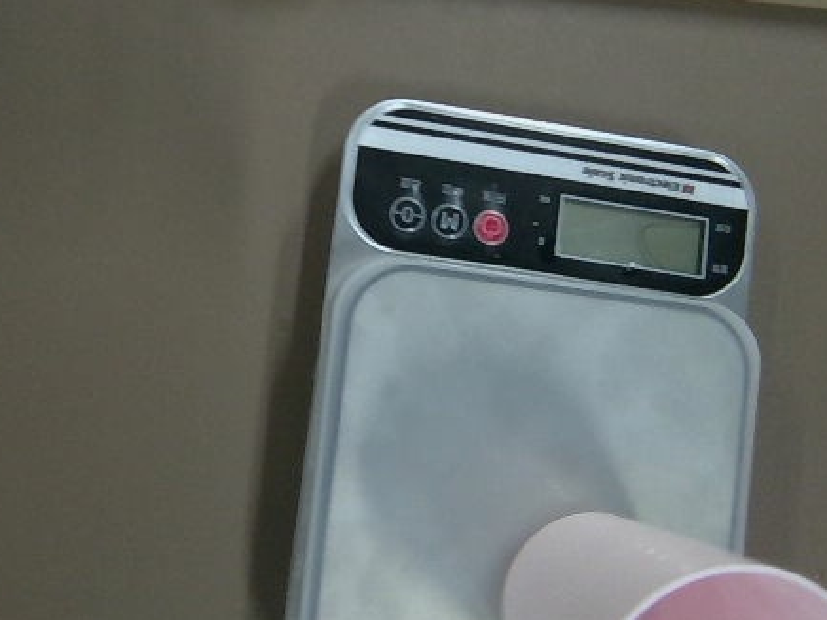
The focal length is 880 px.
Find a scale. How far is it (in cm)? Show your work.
Position in the image: (490, 423)
Endpoints: (314, 390), (751, 444)
Size in the image = √((751 − 314)² + (444 − 390)²) = 440 px
True size ≈ 14.5 cm
Distance from the camera = focal length × true size ÷ size in the image = 880 × 14.5 ÷ 440 = 29.0 cm
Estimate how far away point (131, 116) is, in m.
0.308
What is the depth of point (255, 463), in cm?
30.8
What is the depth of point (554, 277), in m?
0.289
